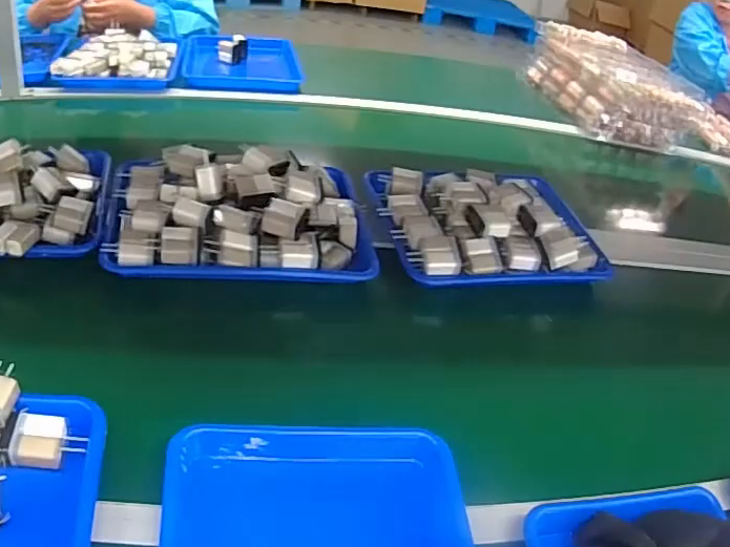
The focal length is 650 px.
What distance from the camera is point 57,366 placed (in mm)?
738

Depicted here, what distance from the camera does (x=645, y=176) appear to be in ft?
5.179

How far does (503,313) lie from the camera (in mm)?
849

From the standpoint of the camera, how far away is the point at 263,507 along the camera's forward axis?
1.639ft

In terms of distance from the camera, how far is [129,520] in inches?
17.90

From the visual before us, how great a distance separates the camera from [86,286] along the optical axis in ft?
2.350

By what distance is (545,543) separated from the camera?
506 millimetres

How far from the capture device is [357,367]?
2.663ft

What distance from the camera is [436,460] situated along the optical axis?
0.570 metres
